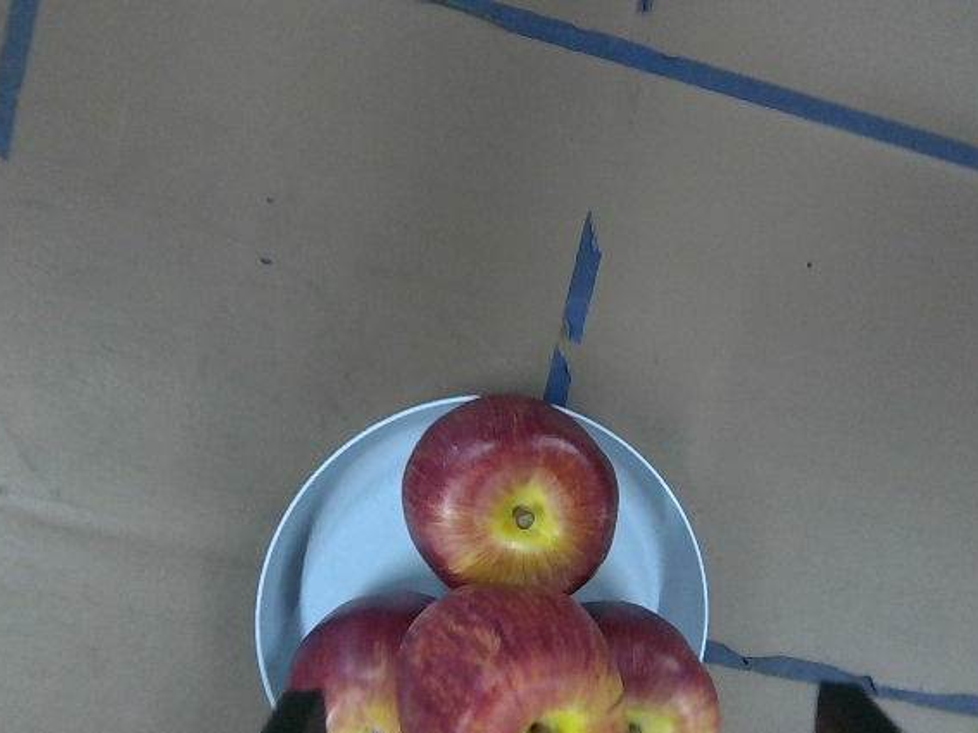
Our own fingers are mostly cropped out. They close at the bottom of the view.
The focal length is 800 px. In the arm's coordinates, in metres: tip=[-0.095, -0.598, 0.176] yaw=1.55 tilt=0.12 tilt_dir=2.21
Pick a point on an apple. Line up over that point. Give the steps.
Apple: at (509, 685)
Going straight down, the gripper lands at: (531, 621)
Gap right in the image: about -0.008 m
Gap up in the image: about -0.014 m
Image right, in the arm's axes = (cos(yaw), sin(yaw)) = (cos(1.55), sin(1.55)) = (0.021, 1.000)
Image up, in the arm's axes = (-sin(yaw), cos(yaw)) = (-1.000, 0.021)
Move = gap right * image right + gap up * image up = -0.008 * (0.021, 1.000) + (-0.014) * (-1.000, 0.021) = (0.014, -0.008) m
Target = tip + move = (-0.095, -0.598) + (0.014, -0.008) = (-0.081, -0.606) m
Length of the move = sqrt(0.014^2 + (-0.008)^2) = 0.016 m
Lined up before the move (within 0.02 m)? 0.016 < 0.02, so yes
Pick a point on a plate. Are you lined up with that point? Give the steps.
Plate: at (340, 547)
Going straight down, the gripper lands at: (531, 621)
Gap right in the image: about -0.066 m
Gap up in the image: about 0.001 m
Image right, in the arm's axes = (cos(yaw), sin(yaw)) = (cos(1.55), sin(1.55)) = (0.021, 1.000)
Image up, in the arm's axes = (-sin(yaw), cos(yaw)) = (-1.000, 0.021)
Move = gap right * image right + gap up * image up = -0.066 * (0.021, 1.000) + 0.001 * (-1.000, 0.021) = (-0.002, -0.066) m
Target = tip + move = (-0.095, -0.598) + (-0.002, -0.066) = (-0.097, -0.664) m
Length of the move = sqrt((-0.002)^2 + (-0.066)^2) = 0.066 m
Lined up (within 0.02 m)? 0.066 >= 0.02, so no
